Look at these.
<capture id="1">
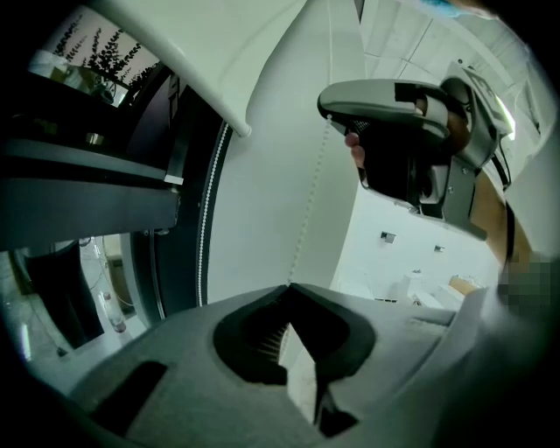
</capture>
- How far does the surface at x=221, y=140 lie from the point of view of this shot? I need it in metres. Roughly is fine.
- About 0.19 meters.
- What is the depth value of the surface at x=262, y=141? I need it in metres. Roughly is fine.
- About 0.20 meters.
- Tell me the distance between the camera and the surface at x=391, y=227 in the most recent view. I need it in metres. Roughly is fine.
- About 1.50 meters.
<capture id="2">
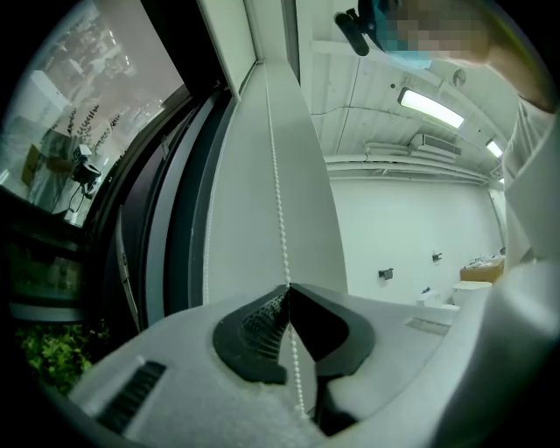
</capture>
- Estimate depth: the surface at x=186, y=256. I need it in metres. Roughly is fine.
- About 0.17 meters.
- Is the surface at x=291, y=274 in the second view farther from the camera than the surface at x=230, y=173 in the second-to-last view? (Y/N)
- N.
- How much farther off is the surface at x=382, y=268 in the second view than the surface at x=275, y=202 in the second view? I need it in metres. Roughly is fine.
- About 1.26 meters.
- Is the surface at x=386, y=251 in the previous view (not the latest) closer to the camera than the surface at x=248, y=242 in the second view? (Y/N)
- N.
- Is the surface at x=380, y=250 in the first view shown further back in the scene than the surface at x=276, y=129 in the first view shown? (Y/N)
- Y.
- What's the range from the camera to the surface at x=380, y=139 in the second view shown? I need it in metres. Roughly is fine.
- About 1.44 meters.
